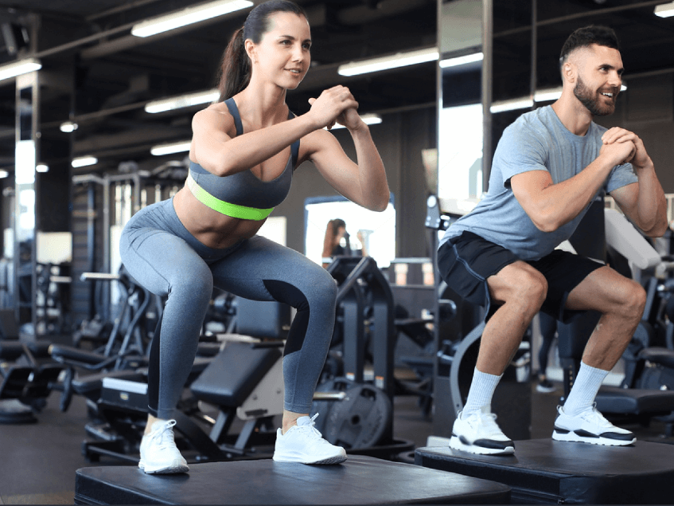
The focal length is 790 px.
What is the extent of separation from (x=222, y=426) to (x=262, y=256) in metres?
2.01

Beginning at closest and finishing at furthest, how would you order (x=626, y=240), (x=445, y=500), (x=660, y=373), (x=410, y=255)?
(x=445, y=500), (x=626, y=240), (x=660, y=373), (x=410, y=255)

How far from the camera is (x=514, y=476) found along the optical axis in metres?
2.05

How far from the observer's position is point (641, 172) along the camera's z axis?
2224 millimetres

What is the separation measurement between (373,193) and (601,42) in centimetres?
86

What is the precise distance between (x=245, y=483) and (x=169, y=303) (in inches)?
17.0

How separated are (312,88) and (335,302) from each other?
3.29ft

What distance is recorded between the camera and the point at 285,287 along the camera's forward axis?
194cm

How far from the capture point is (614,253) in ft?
12.0

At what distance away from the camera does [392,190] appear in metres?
8.84

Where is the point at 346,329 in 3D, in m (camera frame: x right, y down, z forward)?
(0.05, 0.41, 4.28)

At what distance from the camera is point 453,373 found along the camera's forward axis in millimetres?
2891

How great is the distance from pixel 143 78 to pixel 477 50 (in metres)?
7.41

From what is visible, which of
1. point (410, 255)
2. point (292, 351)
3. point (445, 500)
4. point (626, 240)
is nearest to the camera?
point (445, 500)

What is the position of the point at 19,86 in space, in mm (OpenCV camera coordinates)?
(-3505, -1837, 8794)

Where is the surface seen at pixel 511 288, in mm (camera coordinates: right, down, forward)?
(487, 98, 2204)

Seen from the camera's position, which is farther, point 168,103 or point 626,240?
point 168,103

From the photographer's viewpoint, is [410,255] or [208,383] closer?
[208,383]

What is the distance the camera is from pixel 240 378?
144 inches

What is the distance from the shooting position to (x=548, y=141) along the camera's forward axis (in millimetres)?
2230

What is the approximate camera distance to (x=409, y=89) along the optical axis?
880cm

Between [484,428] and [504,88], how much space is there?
2253 mm

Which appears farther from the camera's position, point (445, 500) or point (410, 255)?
point (410, 255)
